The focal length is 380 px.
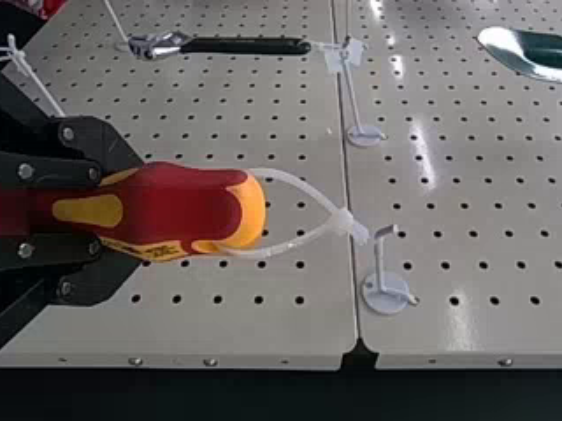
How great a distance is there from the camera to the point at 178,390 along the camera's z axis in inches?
10.49

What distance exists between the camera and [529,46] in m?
0.297

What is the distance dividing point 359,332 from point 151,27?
49.6 centimetres

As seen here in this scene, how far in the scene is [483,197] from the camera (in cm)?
31.6

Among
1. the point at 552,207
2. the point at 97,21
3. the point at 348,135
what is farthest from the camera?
the point at 97,21

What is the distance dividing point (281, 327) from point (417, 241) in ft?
0.408

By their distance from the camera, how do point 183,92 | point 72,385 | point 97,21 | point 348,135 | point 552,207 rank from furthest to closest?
point 97,21 → point 183,92 → point 348,135 → point 552,207 → point 72,385

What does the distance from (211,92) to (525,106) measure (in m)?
0.344

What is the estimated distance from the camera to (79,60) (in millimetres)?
482

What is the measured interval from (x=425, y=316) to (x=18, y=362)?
0.278m

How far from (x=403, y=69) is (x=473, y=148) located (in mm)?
148

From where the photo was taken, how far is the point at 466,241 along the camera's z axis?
28.9 centimetres

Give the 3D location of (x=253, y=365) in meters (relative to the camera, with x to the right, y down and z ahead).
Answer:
(-0.018, 0.105, 0.259)

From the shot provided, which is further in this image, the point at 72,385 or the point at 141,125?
the point at 141,125

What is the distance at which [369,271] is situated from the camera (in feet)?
0.918

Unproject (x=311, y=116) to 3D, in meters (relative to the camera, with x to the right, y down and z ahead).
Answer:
(0.033, -0.098, 0.396)

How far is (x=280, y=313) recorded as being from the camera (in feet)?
0.866

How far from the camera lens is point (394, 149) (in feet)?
1.177

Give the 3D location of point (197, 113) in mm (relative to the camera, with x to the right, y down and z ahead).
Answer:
(-86, -102, 406)

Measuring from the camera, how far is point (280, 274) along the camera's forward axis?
11.13 inches

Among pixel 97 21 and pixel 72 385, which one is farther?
pixel 97 21

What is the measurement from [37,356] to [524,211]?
1.243 feet

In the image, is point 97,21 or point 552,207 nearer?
point 552,207
